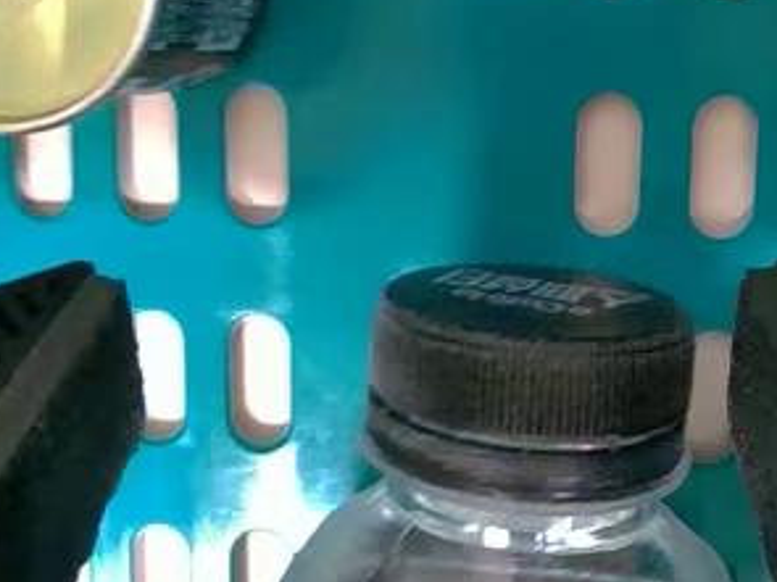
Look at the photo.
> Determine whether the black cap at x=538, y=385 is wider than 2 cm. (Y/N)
Y
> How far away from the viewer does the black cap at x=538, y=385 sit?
Approximately 11.2 cm
